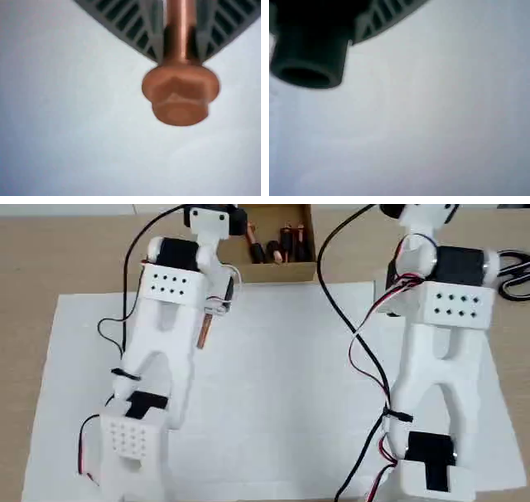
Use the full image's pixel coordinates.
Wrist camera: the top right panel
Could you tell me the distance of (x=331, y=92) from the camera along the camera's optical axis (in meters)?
0.271

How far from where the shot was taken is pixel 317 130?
276mm

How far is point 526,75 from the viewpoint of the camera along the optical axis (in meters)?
0.262

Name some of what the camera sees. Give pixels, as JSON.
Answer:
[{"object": "black sleeve", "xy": [310, 61]}]

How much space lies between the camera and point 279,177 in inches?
11.11

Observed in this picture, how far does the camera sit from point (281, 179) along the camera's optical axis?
28.2cm

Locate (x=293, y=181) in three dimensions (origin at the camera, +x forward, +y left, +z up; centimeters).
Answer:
(28.2, 15.7, -13.2)

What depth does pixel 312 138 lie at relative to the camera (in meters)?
0.277

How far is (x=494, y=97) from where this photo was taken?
26.5 cm

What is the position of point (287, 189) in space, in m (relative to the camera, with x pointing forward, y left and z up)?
(0.282, 0.168, -0.144)

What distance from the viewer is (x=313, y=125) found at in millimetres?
276
